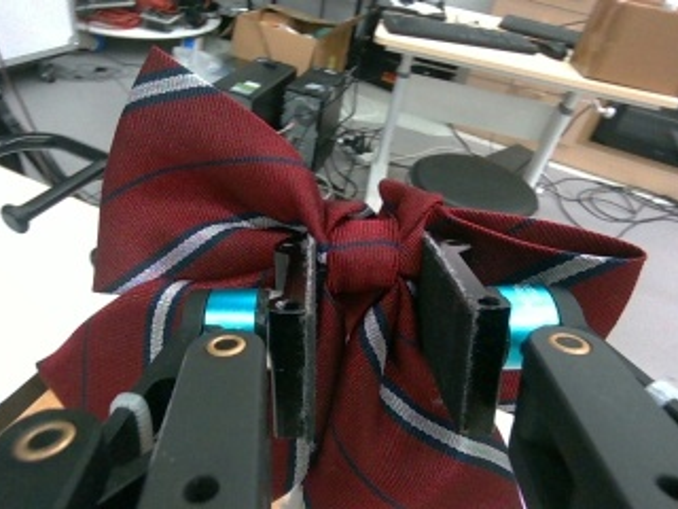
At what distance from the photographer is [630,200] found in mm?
2140

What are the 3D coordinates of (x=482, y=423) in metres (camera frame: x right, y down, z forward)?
(0.024, 0.028, 0.078)

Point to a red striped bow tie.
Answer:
[221, 200]

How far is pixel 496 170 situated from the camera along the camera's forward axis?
118.9 centimetres

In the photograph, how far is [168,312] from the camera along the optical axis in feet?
0.313

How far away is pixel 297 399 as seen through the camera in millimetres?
76

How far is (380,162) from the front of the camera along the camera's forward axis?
1.781m

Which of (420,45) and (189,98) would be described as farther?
(420,45)

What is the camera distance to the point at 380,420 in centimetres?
9.5

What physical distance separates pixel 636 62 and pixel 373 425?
4.462 feet

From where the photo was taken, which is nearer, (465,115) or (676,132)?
(465,115)

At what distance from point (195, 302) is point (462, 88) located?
5.770ft

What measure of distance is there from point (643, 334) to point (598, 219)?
0.657 m

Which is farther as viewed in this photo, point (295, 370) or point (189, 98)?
point (189, 98)

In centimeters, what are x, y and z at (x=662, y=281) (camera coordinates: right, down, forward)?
(115.0, 9.4, 168.1)

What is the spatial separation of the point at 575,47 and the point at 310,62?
1.327 meters

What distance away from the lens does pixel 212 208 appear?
104mm

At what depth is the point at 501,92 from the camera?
5.455 ft
